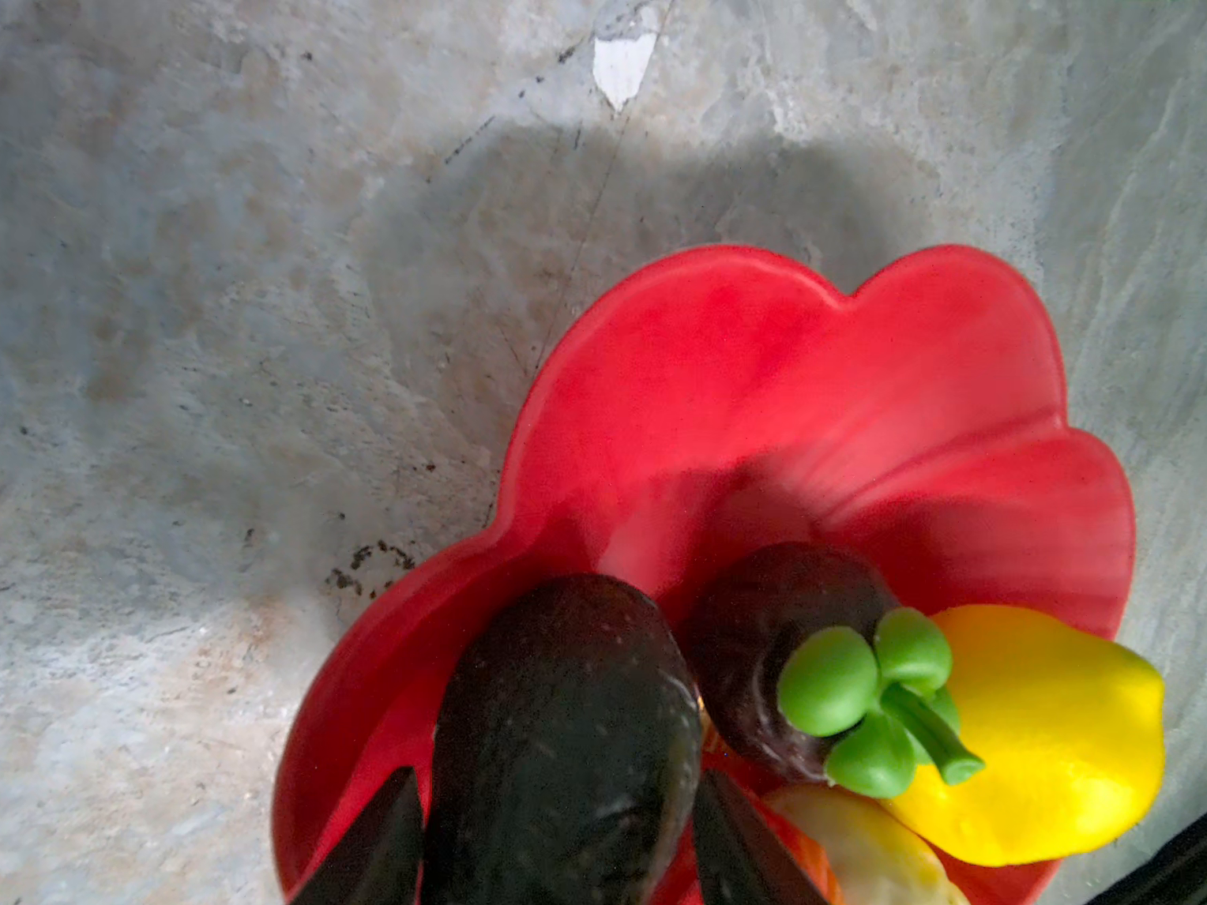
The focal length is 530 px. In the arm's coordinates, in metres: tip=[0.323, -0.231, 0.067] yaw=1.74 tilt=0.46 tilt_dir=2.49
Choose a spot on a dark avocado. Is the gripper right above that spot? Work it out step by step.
Dark avocado: pixel (562, 737)
Where the gripper would land: (550, 795)
Gap right in the picture ≈ 0.002 m
Gap up in the picture ≈ 0.011 m
Picture right, in the arm's axes = (cos(yaw), sin(yaw)) = (cos(1.74), sin(1.74)) = (-0.168, 0.986)
Picture up, in the arm's axes = (-sin(yaw), cos(yaw)) = (-0.986, -0.168)
Move = gap right * picture right + gap up * picture up = 0.002 * (-0.168, 0.986) + 0.011 * (-0.986, -0.168) = (-0.011, 0.000) m
New position = tip + move = (0.323, -0.231) + (-0.011, 0.000) = (0.312, -0.231) m
Length of the move = sqrt((-0.011)^2 + 0.000^2) = 0.011 m
Lined up (within 0.02 m)? 0.011 < 0.02, so yes
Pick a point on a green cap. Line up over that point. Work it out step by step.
Green cap: pixel (828, 683)
Where the gripper would land: (550, 795)
Gap right in the picture ≈ 0.069 m
Gap up in the picture ≈ 0.004 m
Picture right, in the arm's axes = (cos(yaw), sin(yaw)) = (cos(1.74), sin(1.74)) = (-0.168, 0.986)
Picture up, in the arm's axes = (-sin(yaw), cos(yaw)) = (-0.986, -0.168)
Move = gap right * picture right + gap up * picture up = 0.069 * (-0.168, 0.986) + 0.004 * (-0.986, -0.168) = (-0.016, 0.067) m
New position = tip + move = (0.323, -0.231) + (-0.016, 0.067) = (0.307, -0.164) m
Length of the move = sqrt((-0.016)^2 + 0.067^2) = 0.069 m
Lined up already (within 0.02 m)? 0.069 >= 0.02, so no
